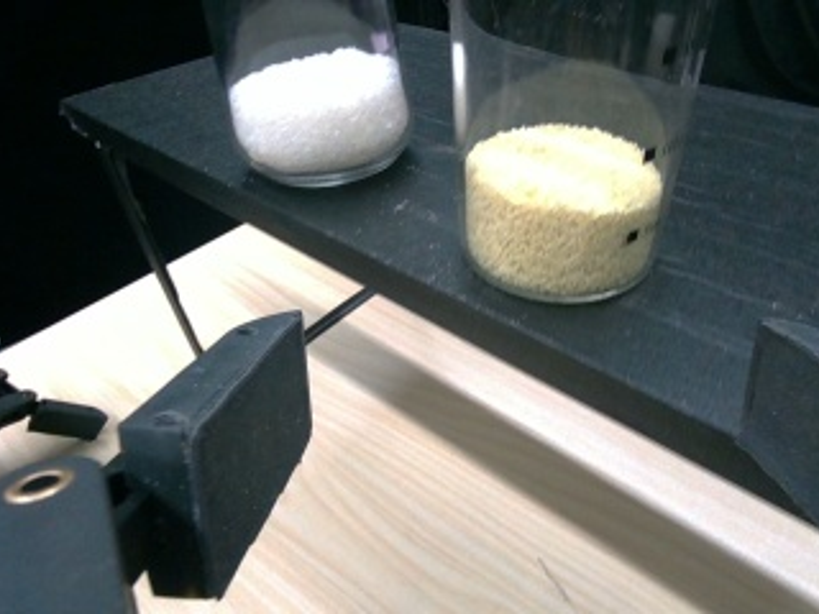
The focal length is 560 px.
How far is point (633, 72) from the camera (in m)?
0.112
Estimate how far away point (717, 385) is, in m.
0.127
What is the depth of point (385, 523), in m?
0.334
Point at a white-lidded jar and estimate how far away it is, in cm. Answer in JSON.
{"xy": [308, 65], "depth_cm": 17.1}
